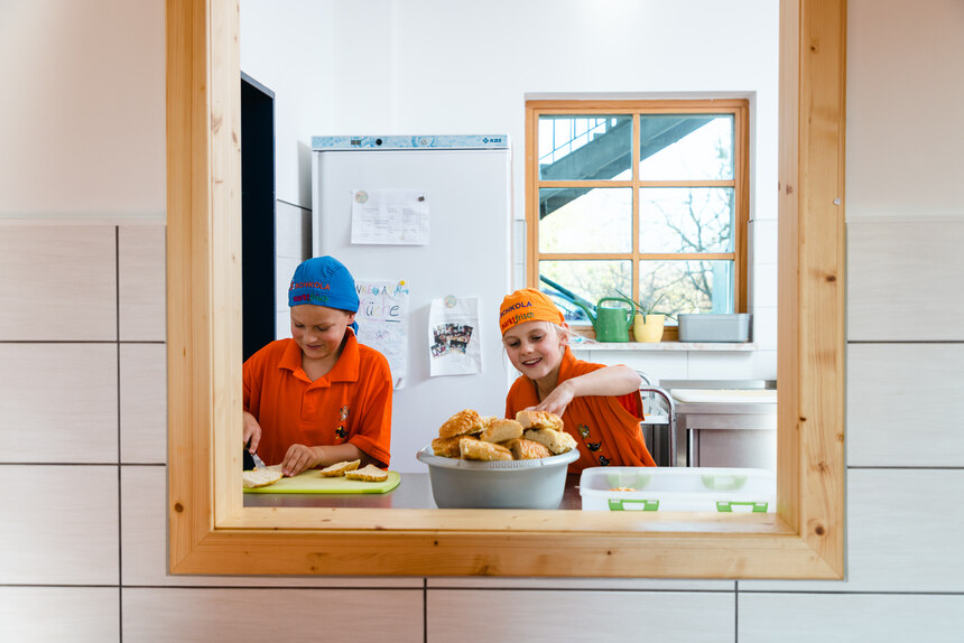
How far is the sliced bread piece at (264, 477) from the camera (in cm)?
134.9
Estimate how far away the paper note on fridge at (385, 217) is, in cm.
249.0
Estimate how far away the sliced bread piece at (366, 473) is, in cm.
136.2
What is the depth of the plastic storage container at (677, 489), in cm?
125.7
